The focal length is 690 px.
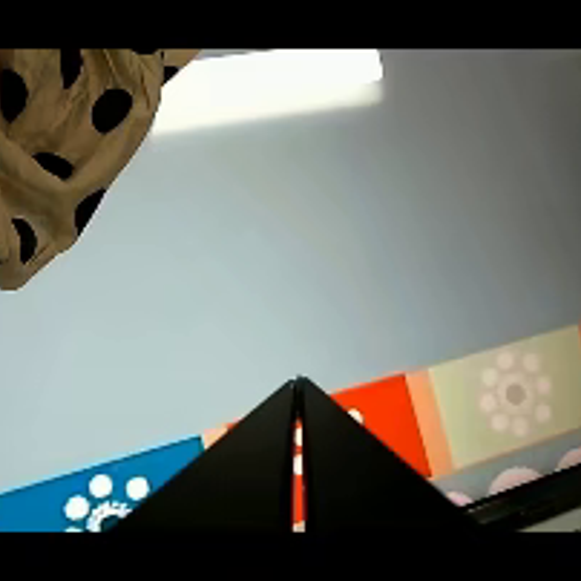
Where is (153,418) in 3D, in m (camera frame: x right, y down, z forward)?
(-0.081, 0.076, 0.408)

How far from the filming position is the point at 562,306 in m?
0.492

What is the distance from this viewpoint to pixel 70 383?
397mm

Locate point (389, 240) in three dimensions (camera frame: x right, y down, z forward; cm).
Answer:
(6.6, -3.3, 45.9)

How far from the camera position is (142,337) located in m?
0.410

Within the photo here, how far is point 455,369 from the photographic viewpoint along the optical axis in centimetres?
47.0

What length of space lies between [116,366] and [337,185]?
18.1cm

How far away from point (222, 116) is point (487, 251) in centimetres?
20.1

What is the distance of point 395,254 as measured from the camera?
459 millimetres

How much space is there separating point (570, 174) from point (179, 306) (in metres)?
0.297

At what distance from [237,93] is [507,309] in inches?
9.17

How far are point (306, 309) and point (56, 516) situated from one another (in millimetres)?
192

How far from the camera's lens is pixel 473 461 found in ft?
1.532

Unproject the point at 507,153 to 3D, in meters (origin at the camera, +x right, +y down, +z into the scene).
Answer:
(0.152, -0.096, 0.489)

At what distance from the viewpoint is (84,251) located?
0.405 meters

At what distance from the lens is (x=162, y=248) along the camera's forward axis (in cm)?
41.7

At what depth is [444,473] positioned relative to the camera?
462mm

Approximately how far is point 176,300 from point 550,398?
272 mm
